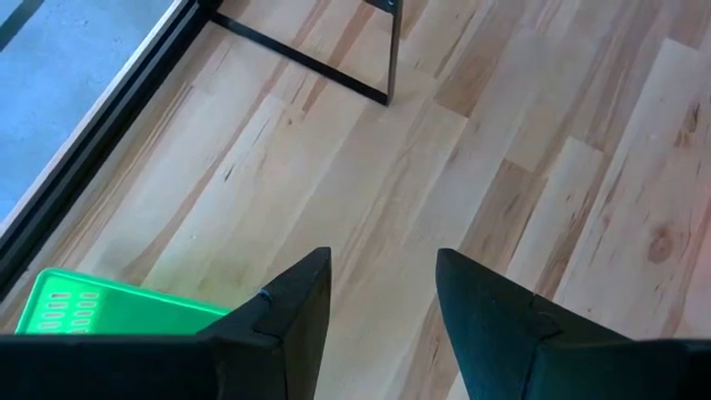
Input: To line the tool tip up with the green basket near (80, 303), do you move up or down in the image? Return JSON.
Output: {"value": "down"}
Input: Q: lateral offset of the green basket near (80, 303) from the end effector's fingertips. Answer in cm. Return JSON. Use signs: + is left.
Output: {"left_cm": 23.1}
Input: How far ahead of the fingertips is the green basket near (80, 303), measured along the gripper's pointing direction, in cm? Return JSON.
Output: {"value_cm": 14.1}
